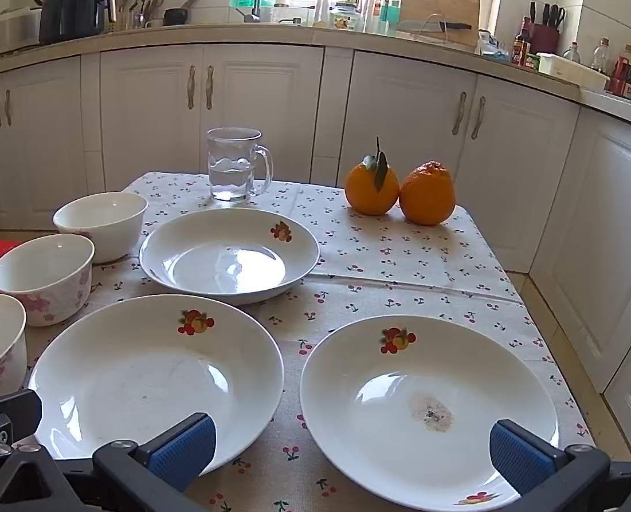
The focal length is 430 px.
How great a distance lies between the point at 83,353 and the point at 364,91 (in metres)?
1.145

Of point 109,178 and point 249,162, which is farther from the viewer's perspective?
point 109,178

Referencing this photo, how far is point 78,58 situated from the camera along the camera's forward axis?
118.5 centimetres

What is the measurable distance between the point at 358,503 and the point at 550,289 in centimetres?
131.3

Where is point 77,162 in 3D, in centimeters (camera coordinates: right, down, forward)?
(-86.9, -37.0, 136.8)

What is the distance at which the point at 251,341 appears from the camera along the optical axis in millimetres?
307

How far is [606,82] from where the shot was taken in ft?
3.945

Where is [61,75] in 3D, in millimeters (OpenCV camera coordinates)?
(-891, -663, 1211)

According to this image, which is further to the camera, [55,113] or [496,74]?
[55,113]

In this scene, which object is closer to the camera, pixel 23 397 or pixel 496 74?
pixel 23 397

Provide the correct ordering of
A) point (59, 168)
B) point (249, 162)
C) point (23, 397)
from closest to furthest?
1. point (23, 397)
2. point (249, 162)
3. point (59, 168)

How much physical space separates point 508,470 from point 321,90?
1269mm

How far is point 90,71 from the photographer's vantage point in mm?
1210

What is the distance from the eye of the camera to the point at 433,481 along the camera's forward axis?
9.13 inches

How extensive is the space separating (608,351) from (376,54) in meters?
1.062

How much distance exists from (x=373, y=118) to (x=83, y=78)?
991mm

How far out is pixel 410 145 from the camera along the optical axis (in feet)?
4.250

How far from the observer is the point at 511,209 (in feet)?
4.455

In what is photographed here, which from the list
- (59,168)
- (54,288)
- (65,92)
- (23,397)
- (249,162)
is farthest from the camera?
(59,168)

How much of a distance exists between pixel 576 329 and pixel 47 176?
75.08 inches

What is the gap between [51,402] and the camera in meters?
0.237

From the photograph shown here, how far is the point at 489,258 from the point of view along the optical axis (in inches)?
21.04

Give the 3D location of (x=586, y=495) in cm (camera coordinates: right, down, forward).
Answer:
(5.2, 4.5, 6.0)
